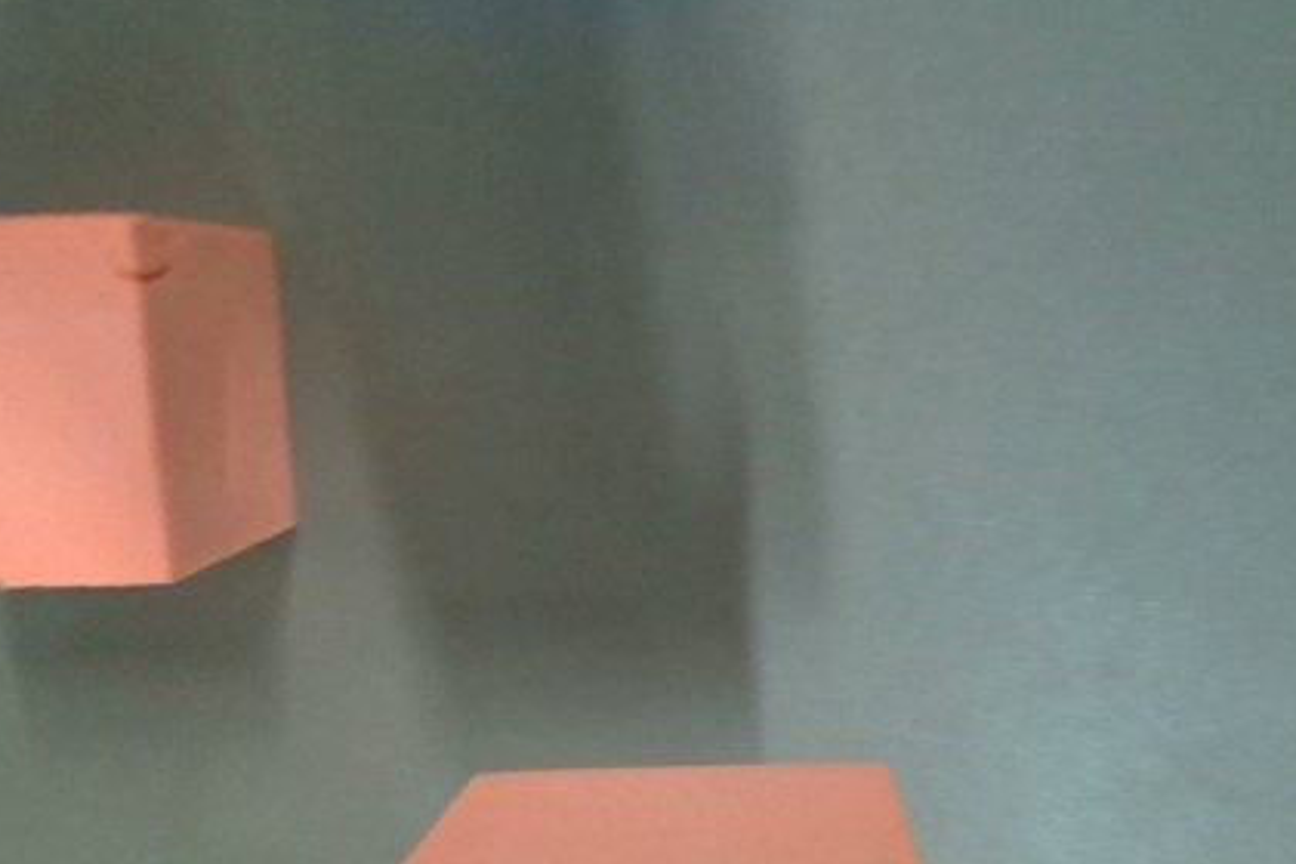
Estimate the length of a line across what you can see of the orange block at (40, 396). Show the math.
True span ≈ 6.1 cm
Endpoints: (35, 216), (46, 583)
Span in pixels = √((46 - 35)² + (583 - 216)²) = 367 px
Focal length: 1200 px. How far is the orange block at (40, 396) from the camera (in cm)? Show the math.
Depth = focal length × true span / span in pixels = 1200 × 6.1 / 367 = 19.9 cm
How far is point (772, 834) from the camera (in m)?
0.144
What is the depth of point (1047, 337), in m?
0.245
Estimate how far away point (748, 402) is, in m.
0.251
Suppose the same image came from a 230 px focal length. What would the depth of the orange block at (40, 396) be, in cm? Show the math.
Depth = focal length × true span / span in pixels = 230 × 6.1 / 367 = 3.8 cm
